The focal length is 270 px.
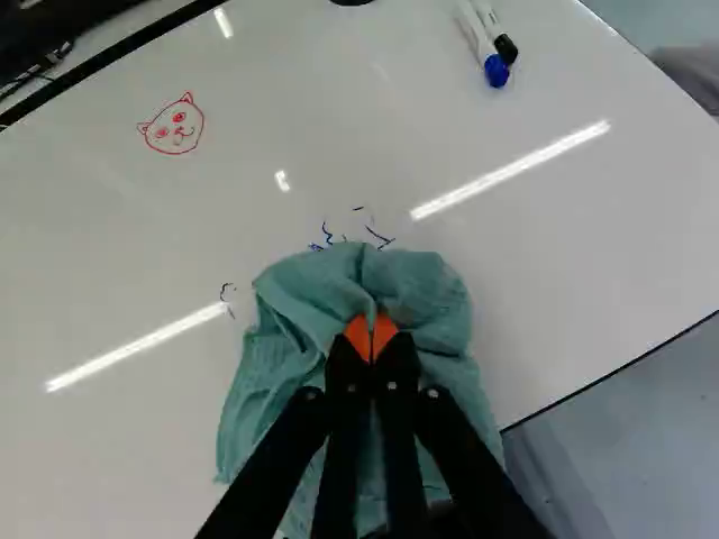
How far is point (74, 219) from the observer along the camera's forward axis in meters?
0.290

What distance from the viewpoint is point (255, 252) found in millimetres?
252

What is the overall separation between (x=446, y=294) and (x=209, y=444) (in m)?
0.218

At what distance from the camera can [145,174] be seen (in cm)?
29.5

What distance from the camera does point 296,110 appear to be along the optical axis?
0.292 meters

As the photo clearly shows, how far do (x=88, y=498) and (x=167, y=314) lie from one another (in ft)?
0.523

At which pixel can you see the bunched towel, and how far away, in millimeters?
(303, 294), 195 millimeters

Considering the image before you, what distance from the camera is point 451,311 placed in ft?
0.603

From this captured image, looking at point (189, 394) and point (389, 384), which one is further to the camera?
point (189, 394)

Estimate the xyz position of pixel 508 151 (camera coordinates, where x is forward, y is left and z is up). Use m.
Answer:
(0.246, -0.128, 0.120)

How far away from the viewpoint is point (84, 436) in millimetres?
222

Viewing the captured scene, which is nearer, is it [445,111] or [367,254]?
[367,254]

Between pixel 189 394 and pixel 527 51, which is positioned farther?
pixel 527 51

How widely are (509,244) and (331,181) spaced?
172 millimetres

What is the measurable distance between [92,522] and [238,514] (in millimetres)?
255

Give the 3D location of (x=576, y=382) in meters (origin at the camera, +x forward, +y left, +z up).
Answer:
(0.192, -0.149, -0.074)

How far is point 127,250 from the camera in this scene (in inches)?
10.63

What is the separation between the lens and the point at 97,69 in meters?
0.359
